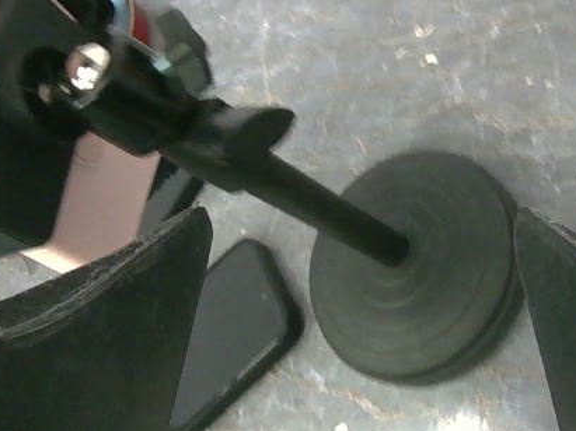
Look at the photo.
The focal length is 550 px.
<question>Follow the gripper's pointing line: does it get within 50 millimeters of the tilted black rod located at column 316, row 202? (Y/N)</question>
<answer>Y</answer>
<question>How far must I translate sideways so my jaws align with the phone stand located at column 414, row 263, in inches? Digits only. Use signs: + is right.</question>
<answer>0.9</answer>
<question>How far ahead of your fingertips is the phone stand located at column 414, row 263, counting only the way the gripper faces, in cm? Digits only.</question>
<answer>4.2</answer>
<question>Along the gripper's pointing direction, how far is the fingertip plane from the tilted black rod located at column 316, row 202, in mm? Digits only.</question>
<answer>30</answer>
